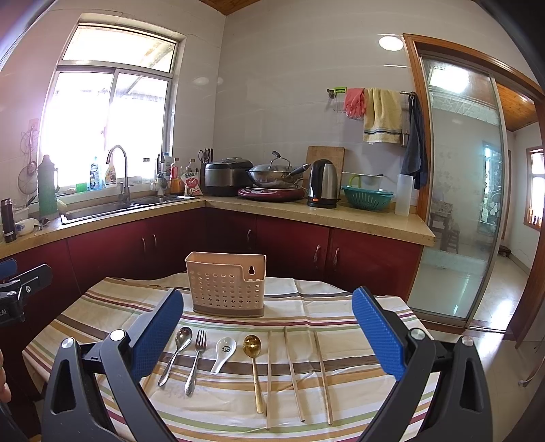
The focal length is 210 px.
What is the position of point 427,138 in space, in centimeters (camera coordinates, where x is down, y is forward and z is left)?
(-54.5, 83.7, -92.8)

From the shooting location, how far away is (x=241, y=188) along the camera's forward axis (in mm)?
1269

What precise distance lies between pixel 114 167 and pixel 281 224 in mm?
1205

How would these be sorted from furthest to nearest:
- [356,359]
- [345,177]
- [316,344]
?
[345,177], [316,344], [356,359]

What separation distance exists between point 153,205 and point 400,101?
149.8cm

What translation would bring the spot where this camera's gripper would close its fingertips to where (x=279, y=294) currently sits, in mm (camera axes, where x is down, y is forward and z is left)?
(150, 479, -39)

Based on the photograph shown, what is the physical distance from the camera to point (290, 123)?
1.343 meters

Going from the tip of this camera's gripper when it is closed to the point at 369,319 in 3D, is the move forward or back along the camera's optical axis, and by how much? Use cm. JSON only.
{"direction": "back", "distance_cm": 3.9}

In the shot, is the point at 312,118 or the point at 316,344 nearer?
the point at 316,344

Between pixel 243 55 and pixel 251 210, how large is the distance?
1600mm

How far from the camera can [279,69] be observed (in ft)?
4.144

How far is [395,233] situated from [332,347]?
1.546 ft

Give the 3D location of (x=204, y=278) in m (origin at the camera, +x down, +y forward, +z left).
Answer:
(0.103, 0.453, 0.139)

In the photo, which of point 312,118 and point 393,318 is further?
point 312,118

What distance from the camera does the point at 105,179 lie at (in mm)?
1070

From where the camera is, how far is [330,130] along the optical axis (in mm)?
1200

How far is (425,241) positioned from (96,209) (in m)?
1.637

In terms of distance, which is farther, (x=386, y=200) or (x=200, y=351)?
(x=386, y=200)

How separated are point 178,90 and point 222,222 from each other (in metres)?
1.260

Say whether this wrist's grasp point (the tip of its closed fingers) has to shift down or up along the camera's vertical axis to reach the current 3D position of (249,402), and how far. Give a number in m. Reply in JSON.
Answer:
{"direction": "down", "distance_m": 0.239}

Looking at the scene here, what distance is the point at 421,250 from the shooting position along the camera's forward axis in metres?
0.605

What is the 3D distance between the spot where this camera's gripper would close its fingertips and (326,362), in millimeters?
324

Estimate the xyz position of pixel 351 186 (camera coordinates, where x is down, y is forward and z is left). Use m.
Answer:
(-0.245, 1.012, -0.448)

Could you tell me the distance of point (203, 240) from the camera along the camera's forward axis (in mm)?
1182

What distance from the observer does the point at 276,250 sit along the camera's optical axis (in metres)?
0.940

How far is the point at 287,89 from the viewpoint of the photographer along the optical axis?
128.1cm

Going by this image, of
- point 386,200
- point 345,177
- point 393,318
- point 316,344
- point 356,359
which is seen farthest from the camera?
point 345,177
